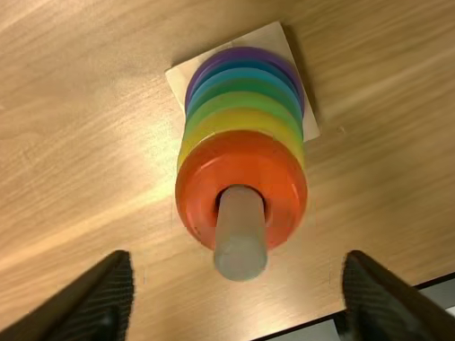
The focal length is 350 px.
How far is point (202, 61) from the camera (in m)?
0.233
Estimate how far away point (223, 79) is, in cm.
17.2
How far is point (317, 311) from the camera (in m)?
0.330
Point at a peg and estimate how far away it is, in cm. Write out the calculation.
Location: (240, 240)
Edges: (215, 233), (266, 233)
Apparent size = 266 − 215 = 51 px
True size ≈ 1.3 cm
Distance from the camera = focal length × true size ÷ apparent size = 350 × 1.3 ÷ 51 = 8.9 cm
